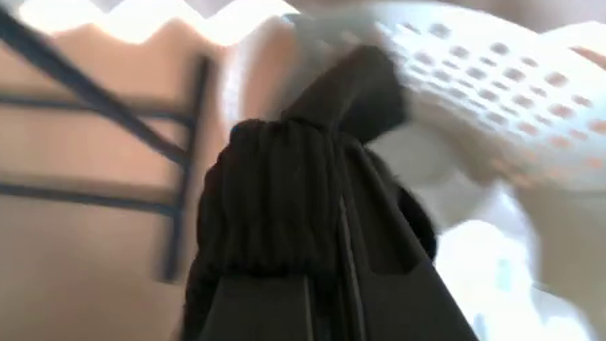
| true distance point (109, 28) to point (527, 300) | 824 millimetres |
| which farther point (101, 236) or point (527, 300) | point (101, 236) |
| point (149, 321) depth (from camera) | 716 millimetres |
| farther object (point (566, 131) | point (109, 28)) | point (109, 28) |
